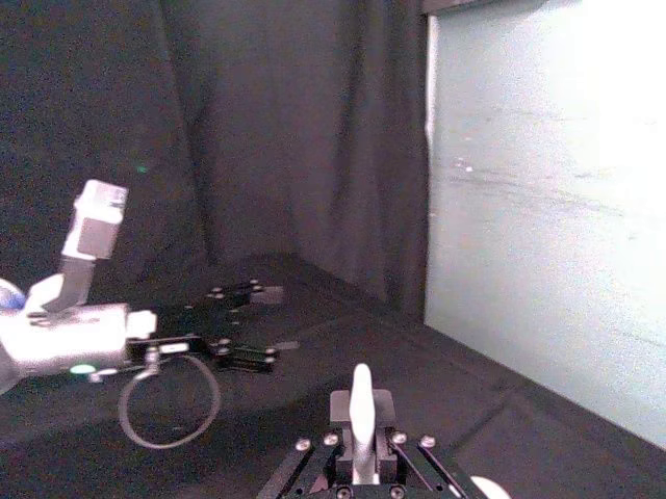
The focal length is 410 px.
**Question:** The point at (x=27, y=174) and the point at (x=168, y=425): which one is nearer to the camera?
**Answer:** The point at (x=168, y=425).

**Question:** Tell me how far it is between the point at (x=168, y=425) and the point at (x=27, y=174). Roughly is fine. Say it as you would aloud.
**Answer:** Fifty-one centimetres.

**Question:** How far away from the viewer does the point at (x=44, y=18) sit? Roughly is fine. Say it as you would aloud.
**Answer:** Sixty-one centimetres.

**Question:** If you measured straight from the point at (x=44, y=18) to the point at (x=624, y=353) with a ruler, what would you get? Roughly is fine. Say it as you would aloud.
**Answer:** One hundred five centimetres.

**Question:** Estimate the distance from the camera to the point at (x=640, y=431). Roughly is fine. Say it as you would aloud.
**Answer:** Sixty-eight centimetres.

